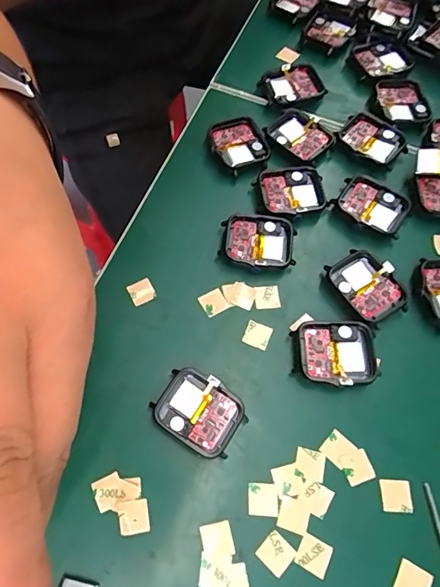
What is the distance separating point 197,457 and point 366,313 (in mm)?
132

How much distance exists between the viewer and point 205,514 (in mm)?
223

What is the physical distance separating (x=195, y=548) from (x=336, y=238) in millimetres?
206

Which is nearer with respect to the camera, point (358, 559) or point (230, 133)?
point (358, 559)

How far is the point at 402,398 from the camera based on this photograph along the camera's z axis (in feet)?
0.85

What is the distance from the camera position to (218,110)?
344mm

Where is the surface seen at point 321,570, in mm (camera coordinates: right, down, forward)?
(49, 137, 220)

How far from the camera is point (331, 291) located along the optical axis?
0.908 feet

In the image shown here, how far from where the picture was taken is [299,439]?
0.24 meters

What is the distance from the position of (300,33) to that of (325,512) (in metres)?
0.36

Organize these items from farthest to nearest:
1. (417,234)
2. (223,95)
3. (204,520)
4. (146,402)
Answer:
1. (223,95)
2. (417,234)
3. (146,402)
4. (204,520)

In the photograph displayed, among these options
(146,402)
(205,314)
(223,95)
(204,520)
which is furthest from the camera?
(223,95)

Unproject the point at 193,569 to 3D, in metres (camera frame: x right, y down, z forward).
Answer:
(-0.014, 0.138, 0.214)

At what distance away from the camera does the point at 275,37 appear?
15.00 inches

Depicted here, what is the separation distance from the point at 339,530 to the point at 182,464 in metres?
0.09

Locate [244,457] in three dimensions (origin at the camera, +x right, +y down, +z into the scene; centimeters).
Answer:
(1.2, 9.0, 23.7)

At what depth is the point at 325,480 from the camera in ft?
0.78

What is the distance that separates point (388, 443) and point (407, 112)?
9.53 inches

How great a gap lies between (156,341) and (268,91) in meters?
0.22

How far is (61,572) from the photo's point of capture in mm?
203

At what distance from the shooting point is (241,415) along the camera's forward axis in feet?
0.78

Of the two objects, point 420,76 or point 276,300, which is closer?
point 276,300

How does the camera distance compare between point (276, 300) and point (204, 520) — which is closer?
point (204, 520)
